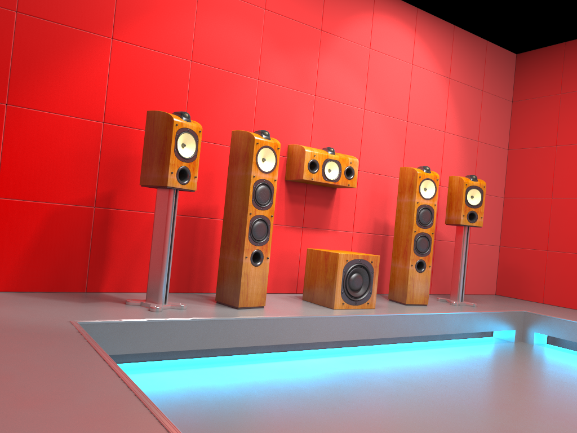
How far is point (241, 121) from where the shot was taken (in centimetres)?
344

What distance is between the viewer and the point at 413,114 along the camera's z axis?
172 inches

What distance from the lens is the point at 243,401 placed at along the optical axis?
2097mm

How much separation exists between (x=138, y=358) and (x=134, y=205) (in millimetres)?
972

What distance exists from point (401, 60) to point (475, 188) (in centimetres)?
125

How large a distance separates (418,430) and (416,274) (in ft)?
6.07

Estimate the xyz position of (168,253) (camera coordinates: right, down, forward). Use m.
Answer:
(-0.64, 0.20, 2.65)

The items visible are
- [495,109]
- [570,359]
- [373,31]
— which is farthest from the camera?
[495,109]

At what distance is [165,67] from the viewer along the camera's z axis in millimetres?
3133

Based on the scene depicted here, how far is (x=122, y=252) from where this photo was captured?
3025mm

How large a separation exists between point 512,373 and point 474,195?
153 centimetres

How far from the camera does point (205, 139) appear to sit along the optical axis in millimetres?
3300

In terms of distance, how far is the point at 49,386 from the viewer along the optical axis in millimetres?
1366

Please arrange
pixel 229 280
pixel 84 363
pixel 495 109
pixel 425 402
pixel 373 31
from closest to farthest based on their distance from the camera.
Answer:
pixel 84 363, pixel 425 402, pixel 229 280, pixel 373 31, pixel 495 109

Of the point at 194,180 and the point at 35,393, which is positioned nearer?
the point at 35,393

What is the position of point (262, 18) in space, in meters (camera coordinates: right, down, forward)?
(-0.18, -1.39, 3.50)

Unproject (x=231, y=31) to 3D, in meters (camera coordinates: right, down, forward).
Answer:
(-0.39, -1.25, 3.37)

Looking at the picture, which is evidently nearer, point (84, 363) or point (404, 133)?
point (84, 363)

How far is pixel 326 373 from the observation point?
2617mm

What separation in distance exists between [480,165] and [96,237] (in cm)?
366

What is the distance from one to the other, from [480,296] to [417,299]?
1.41m

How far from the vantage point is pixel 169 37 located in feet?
10.3

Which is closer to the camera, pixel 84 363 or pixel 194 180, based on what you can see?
pixel 84 363
